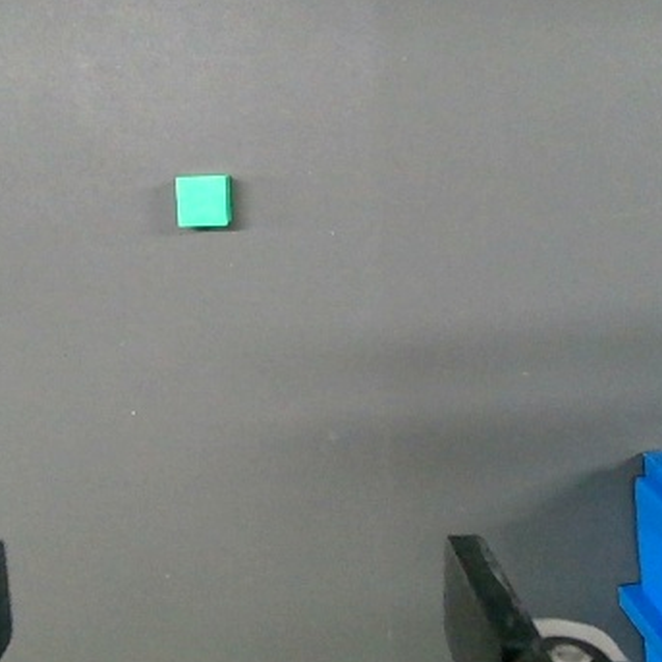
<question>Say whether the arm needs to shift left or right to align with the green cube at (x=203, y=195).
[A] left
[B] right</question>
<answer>[A]</answer>
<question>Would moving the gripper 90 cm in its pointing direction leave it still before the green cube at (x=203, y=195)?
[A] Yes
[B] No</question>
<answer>[B]</answer>
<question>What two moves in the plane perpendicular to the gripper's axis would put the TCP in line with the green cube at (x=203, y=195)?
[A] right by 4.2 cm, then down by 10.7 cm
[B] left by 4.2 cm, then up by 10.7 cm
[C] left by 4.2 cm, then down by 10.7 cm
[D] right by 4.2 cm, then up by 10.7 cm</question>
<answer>[B]</answer>
